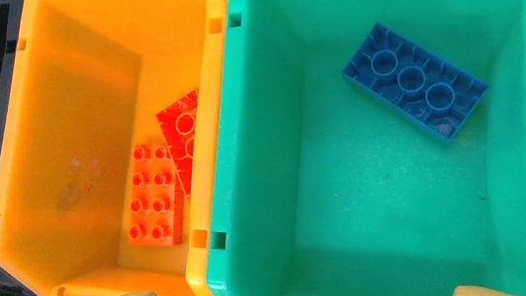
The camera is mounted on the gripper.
1. Would the orange-yellow bin @ (119, 43) be cut away before the middle if you cropped the photo bit by bit from its left side?
1: no
2: yes
2
2. Pushing the blue brick @ (435, 94) leftward: does that bring it nearer the image centre?
1: yes
2: no
1
